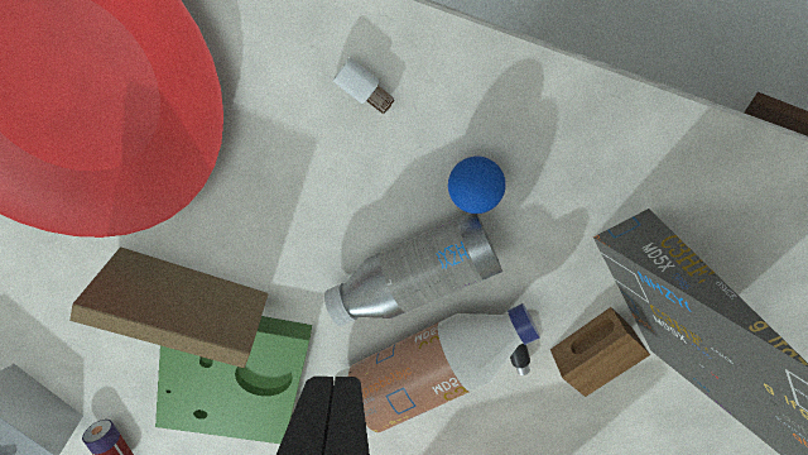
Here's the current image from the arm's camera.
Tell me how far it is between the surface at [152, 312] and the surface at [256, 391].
0.139 meters
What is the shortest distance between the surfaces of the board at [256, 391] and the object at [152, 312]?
0.010 meters
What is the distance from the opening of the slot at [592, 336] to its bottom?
0.006 meters
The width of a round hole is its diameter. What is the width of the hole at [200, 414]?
0.012 meters
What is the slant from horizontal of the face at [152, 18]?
21°
